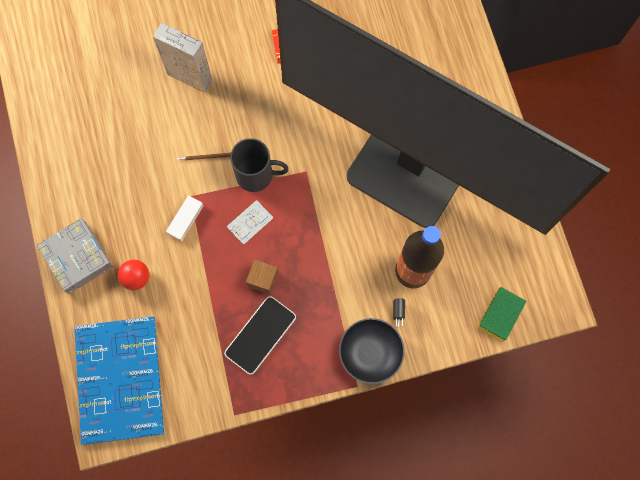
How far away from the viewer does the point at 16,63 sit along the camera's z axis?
6.292ft

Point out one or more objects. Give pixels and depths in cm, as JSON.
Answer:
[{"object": "box", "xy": [74, 256], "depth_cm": 177.0}, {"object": "book", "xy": [118, 380], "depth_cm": 173.4}]

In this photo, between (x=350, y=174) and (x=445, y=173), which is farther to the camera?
(x=350, y=174)

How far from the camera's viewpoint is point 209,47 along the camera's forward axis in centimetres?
193.0

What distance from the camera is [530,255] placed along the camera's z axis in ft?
5.955

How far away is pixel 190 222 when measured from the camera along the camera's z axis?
5.923ft

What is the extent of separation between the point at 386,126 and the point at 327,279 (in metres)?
0.347

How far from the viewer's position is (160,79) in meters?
1.910

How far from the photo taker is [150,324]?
176.3cm

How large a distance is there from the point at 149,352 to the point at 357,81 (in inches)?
27.02

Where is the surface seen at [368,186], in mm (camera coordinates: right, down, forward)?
(104, -114, 1840)

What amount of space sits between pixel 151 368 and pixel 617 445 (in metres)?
1.463

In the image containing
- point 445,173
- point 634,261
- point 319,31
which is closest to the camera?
point 319,31

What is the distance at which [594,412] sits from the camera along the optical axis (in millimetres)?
2525

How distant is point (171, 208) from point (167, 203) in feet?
0.047

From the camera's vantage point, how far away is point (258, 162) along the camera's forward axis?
6.095 ft

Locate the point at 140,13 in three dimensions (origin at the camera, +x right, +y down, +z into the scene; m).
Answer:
(-0.406, -0.512, 1.950)
